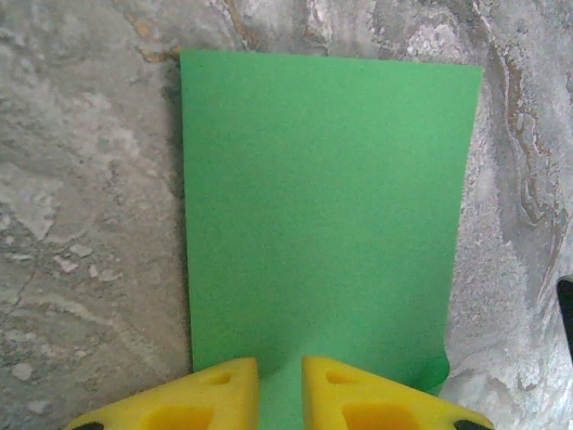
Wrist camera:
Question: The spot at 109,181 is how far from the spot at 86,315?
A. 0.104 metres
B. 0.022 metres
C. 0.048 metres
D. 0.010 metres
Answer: B

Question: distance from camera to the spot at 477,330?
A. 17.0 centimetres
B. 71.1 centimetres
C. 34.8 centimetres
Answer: A

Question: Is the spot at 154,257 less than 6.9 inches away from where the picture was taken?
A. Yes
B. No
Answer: A

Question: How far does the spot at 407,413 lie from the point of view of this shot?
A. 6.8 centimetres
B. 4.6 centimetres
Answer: A

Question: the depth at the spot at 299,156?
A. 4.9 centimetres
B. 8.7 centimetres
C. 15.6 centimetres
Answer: B

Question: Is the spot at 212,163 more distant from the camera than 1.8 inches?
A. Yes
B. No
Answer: A

